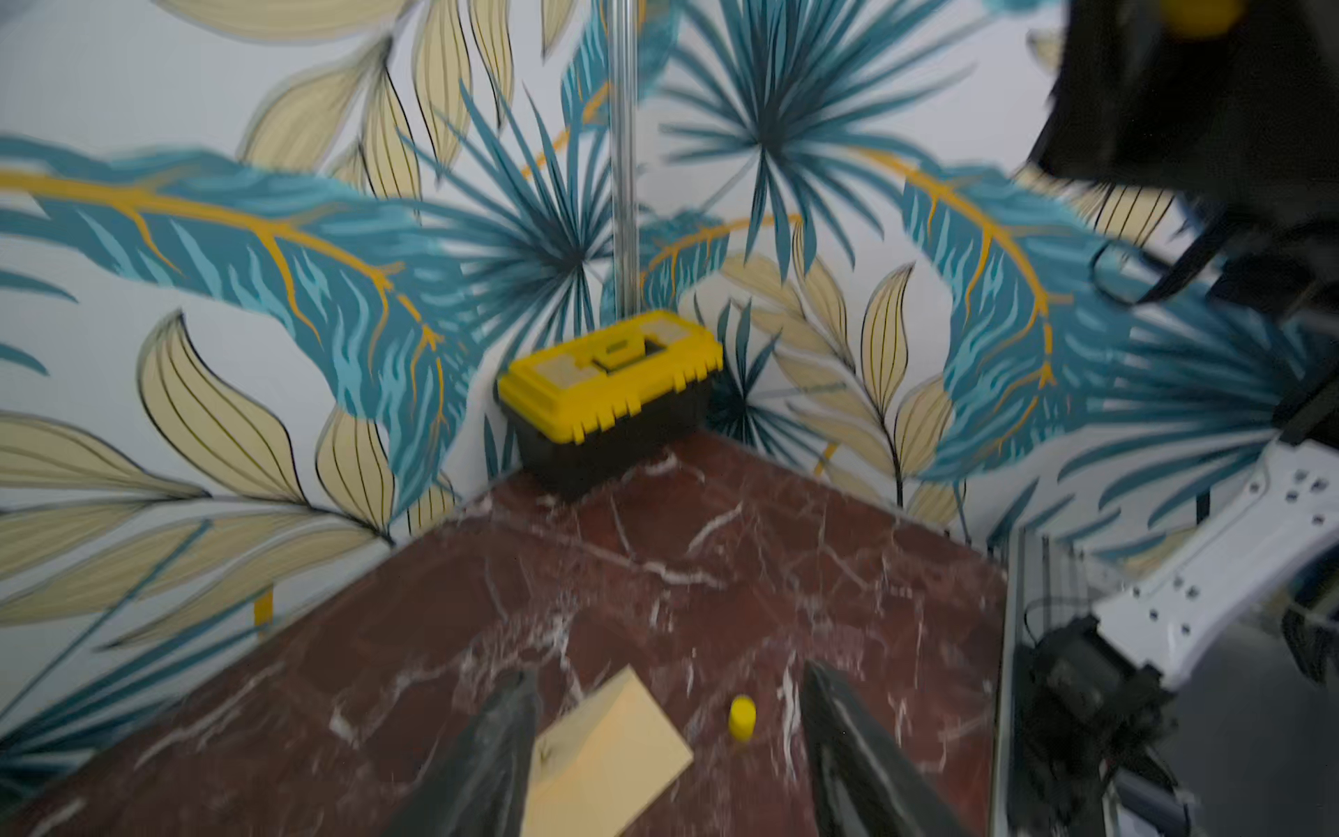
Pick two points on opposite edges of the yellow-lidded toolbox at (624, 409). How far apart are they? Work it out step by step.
Real size ≈ 20.9 cm
Edges: (595, 332), (642, 457)
Size in pixels = √((642 - 595)² + (457 - 332)²) = 134 px
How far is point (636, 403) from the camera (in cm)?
70.1
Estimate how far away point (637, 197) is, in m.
0.85
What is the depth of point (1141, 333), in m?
0.55
